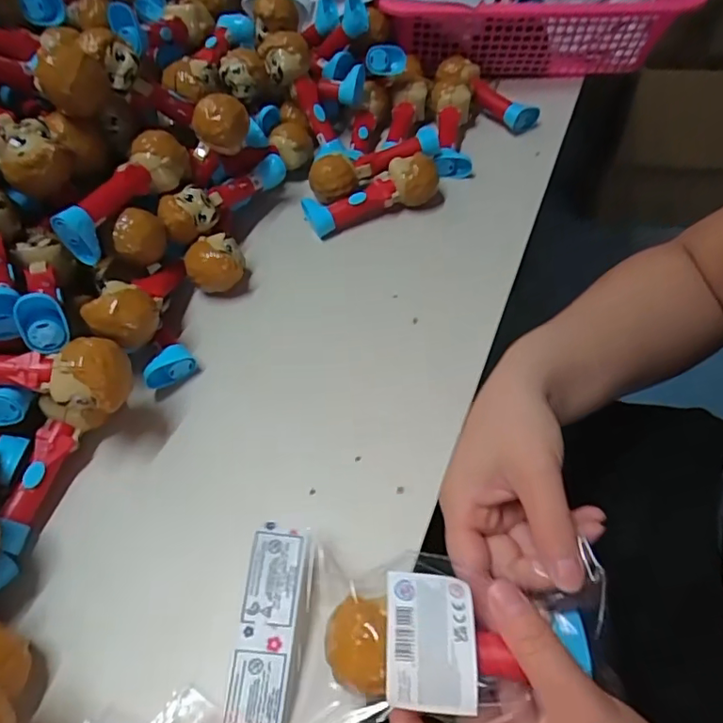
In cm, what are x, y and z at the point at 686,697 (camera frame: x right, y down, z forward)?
(20.9, 21.5, 34.5)

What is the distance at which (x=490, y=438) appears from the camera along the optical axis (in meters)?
0.308

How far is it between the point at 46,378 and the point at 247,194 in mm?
246

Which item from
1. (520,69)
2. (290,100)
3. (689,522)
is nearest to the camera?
(689,522)

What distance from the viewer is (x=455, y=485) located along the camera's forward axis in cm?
30.1

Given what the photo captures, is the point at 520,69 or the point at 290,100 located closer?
the point at 290,100

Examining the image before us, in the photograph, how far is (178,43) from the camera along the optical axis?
0.502m

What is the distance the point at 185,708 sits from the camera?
10.59 inches

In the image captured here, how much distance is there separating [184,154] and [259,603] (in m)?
0.336

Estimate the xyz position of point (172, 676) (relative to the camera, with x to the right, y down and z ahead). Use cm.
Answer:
(-9.8, 16.3, 27.9)

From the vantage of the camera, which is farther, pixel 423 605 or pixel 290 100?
pixel 290 100

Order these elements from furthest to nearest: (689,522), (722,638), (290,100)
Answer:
(290,100) → (689,522) → (722,638)

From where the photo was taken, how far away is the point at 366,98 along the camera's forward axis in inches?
22.34

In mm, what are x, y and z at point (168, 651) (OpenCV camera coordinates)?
(-102, 154, 286)

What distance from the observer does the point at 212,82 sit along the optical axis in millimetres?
485

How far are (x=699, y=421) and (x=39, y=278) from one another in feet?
1.714

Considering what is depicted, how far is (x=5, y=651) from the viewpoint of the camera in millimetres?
268

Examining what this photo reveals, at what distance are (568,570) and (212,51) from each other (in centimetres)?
53.1

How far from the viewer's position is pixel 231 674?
0.873 feet

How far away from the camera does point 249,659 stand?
0.881 feet

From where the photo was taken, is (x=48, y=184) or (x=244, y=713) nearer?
(x=244, y=713)

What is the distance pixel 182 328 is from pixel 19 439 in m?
0.140

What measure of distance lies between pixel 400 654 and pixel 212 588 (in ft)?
0.392
